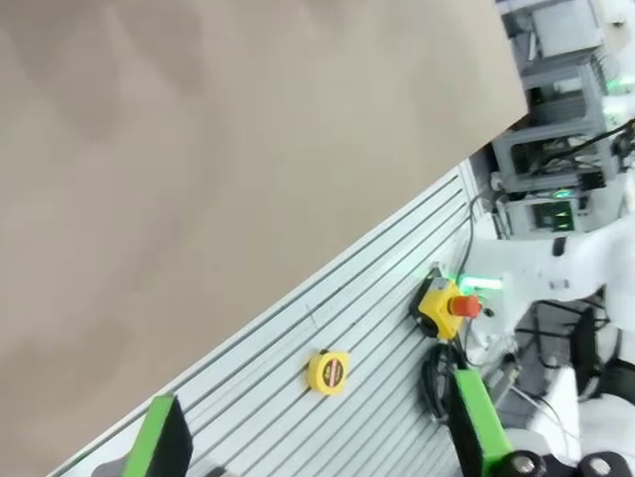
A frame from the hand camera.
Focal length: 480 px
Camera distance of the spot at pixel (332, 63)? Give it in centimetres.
50.5 cm
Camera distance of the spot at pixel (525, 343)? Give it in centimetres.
280.4 cm
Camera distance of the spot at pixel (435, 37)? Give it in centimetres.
66.5 cm
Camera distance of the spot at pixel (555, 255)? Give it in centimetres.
77.9 cm
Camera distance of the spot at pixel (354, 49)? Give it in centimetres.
53.4 cm
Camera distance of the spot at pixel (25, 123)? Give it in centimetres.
28.9 cm
